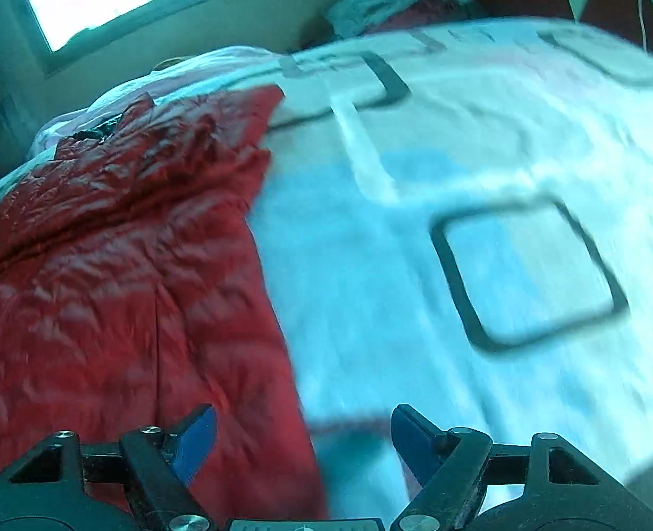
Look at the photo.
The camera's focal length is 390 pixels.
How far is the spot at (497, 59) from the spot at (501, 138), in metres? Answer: 0.243 m
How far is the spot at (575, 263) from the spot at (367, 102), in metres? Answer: 0.275 m
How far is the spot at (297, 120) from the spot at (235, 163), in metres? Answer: 0.113 m
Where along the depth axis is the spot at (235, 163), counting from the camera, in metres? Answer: 0.305 m
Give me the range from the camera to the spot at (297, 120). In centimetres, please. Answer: 38.5 cm
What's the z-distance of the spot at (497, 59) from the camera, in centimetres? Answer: 44.6 cm
